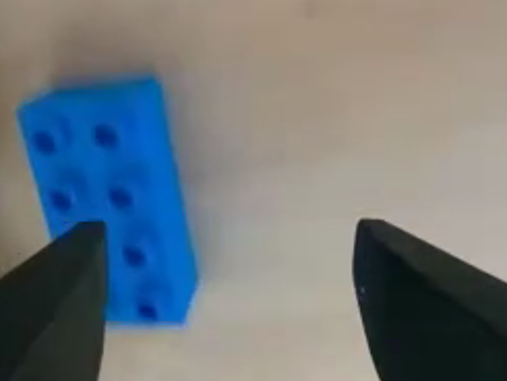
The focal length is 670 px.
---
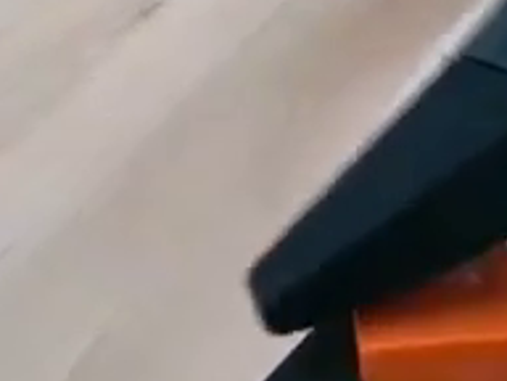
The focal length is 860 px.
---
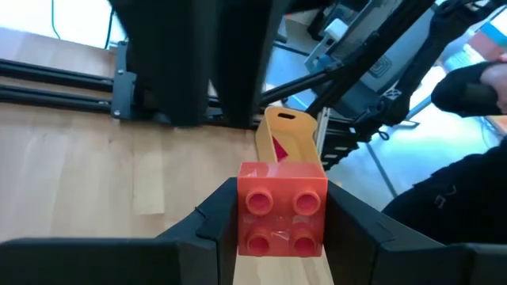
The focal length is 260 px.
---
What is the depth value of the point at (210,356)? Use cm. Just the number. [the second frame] 44.0
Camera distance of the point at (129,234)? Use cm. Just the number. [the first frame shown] 17.3
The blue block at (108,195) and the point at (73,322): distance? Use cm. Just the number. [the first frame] 9.1
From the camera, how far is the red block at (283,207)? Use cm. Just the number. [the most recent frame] 9.2
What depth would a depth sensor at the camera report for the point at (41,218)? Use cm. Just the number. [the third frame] 32.9
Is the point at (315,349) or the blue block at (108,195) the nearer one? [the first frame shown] blue block at (108,195)
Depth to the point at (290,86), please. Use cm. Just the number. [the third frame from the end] 16.7
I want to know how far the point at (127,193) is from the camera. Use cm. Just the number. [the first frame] 16.9
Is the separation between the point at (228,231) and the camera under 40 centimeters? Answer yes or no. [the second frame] No.
